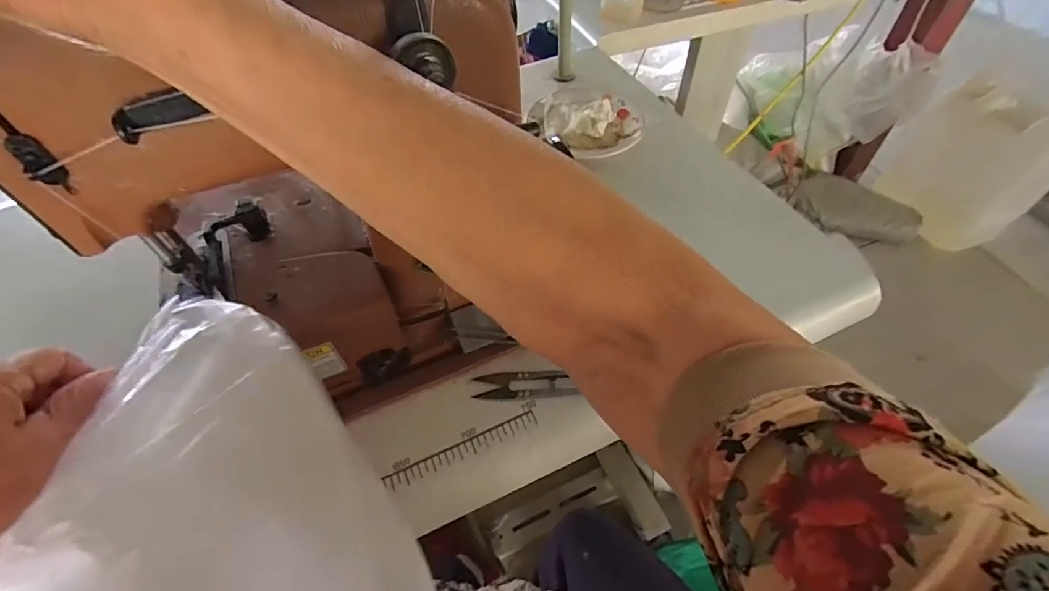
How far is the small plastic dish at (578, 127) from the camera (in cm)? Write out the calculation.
Endpoints: (527, 120), (644, 120)
Actual size ≈ 14.0 cm
Size in pixels = 644 − 527 = 117 px
Focal length ≈ 470 px
Distance = focal length × actual size ÷ size in pixels = 470 × 14.0 ÷ 117 = 56.2 cm
